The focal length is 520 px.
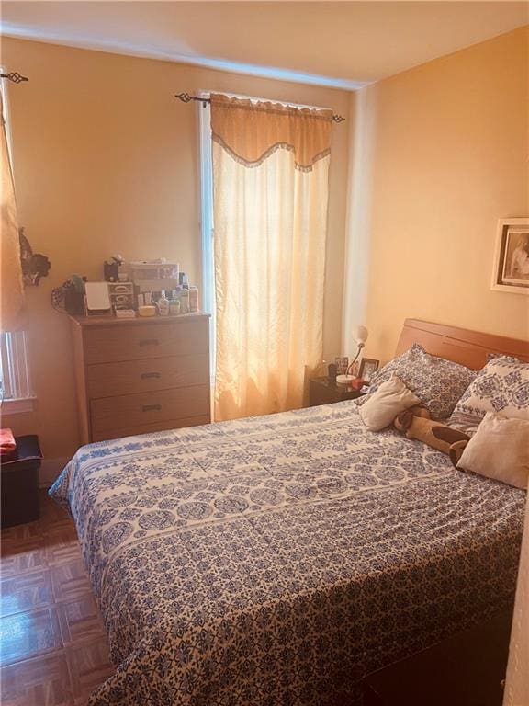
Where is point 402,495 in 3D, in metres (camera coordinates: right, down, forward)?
(0.56, 0.58, 2.08)

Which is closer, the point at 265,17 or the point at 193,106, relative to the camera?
the point at 265,17

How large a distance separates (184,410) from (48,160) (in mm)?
1666

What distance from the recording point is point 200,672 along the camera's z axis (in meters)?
1.34

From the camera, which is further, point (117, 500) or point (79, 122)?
point (79, 122)

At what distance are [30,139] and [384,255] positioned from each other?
7.69ft

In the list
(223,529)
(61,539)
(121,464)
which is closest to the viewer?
(223,529)

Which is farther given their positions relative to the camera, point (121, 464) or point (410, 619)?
point (121, 464)

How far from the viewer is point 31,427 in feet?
10.6

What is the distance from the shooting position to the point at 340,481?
7.18 ft

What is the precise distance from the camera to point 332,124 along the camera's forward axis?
378cm

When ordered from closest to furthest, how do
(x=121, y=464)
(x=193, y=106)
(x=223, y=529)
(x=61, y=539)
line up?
(x=223, y=529), (x=121, y=464), (x=61, y=539), (x=193, y=106)

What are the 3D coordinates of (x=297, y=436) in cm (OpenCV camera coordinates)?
(17, 43, 266)

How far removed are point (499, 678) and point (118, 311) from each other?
251cm

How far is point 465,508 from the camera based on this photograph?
2.00 meters

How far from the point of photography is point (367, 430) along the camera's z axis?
9.04 feet

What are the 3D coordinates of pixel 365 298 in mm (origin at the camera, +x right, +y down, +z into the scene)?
(759, -409, 3867)

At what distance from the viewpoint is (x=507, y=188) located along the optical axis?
109 inches

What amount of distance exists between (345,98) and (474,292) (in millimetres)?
1821

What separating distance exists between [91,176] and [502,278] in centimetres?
246

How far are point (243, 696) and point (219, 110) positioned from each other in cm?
313

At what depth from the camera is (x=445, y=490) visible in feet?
7.02

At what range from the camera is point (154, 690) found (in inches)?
52.4
